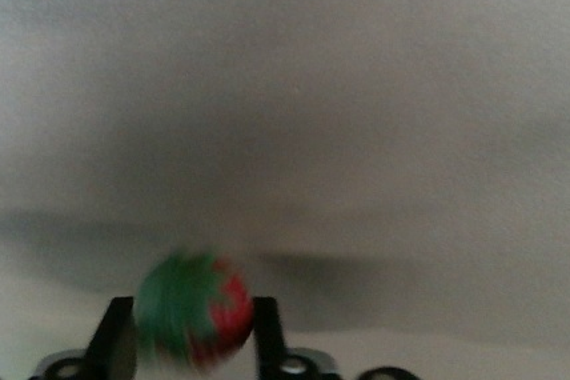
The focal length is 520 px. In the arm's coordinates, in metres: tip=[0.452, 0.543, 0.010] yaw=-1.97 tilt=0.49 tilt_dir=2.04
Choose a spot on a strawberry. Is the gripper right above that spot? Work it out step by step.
Strawberry: at (191, 310)
Going straight down, the gripper lands at: (202, 305)
Error right in the picture ≈ 0.006 m, ignoring height (the point only appears left of the landing spot because of the viewpoint)
Error up in the picture ≈ 0.024 m
Picture right, in the arm's axes = (cos(yaw), sin(yaw)) = (cos(-1.97), sin(-1.97)) = (-0.389, -0.921)
Picture up, in the arm's axes = (-sin(yaw), cos(yaw)) = (0.921, -0.389)
Move = error right × picture right + error up × picture up = 0.006 × (-0.389, -0.921) + 0.024 × (0.921, -0.389) = (0.020, -0.015) m
New position = tip + move = (0.452, 0.543) + (0.020, -0.015) = (0.472, 0.528) m
Length of the move = √(0.020² + (-0.015)²) = 0.025 m
Lined up (within 0.02 m)? 0.025 ≥ 0.02, so no
